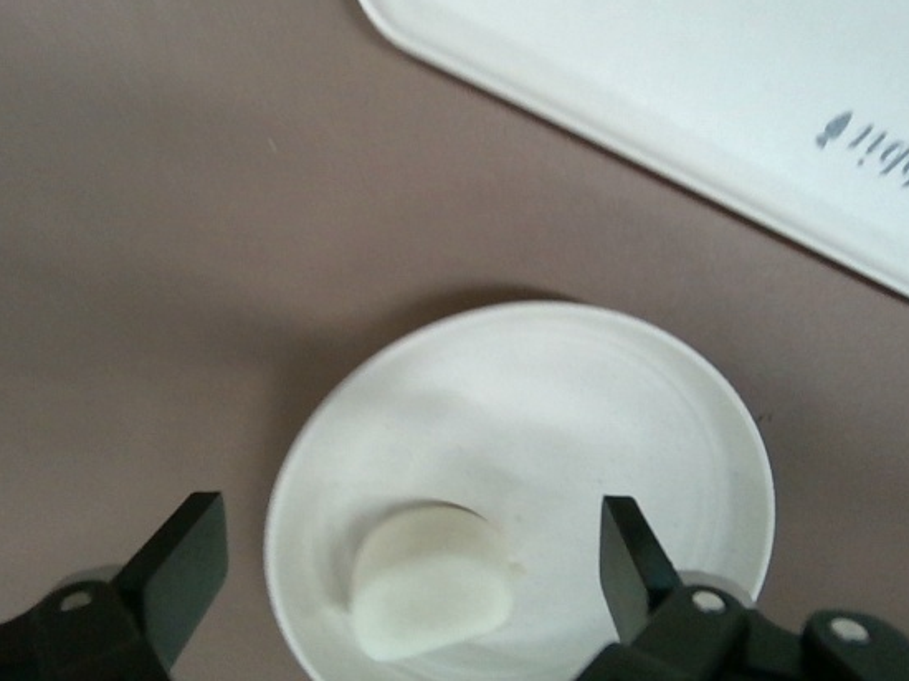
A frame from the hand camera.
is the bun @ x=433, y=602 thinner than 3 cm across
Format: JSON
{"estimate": false}
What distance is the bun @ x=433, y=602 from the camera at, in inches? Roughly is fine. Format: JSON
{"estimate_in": 10}
